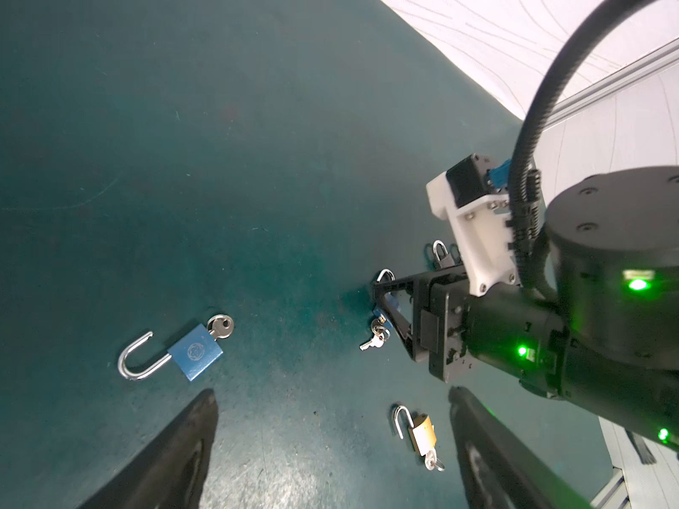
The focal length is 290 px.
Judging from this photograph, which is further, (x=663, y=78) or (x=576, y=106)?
(x=576, y=106)

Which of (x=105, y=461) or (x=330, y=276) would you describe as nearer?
(x=105, y=461)

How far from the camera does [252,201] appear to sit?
0.236m

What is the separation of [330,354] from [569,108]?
817 millimetres

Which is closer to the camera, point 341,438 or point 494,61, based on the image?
point 341,438

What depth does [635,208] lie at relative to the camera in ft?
0.389

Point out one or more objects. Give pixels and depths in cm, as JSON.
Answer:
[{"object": "brass padlock", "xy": [422, 434], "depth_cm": 28.4}]

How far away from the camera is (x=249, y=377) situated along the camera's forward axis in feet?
0.680

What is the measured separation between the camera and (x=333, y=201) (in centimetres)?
28.9

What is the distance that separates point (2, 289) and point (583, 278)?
273 mm

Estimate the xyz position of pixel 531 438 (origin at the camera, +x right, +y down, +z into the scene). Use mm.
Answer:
(269, 240, 415)

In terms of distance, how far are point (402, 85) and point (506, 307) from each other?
1.172 ft

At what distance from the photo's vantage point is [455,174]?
210 millimetres

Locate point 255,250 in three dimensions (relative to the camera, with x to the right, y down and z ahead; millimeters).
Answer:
(-68, -3, 230)

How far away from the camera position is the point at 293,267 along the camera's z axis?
24.7 centimetres

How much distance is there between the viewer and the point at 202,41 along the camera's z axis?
0.238 m

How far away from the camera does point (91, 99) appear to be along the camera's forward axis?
182 millimetres

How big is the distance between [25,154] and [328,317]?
225mm
